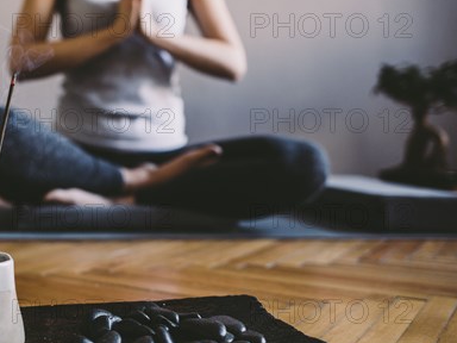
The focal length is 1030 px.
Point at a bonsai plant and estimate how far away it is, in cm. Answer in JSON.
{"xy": [423, 104], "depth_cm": 262.1}
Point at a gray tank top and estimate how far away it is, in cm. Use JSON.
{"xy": [126, 68], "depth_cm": 222.4}
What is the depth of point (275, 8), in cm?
295.4
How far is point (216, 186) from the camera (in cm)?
212.5
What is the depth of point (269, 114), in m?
2.930
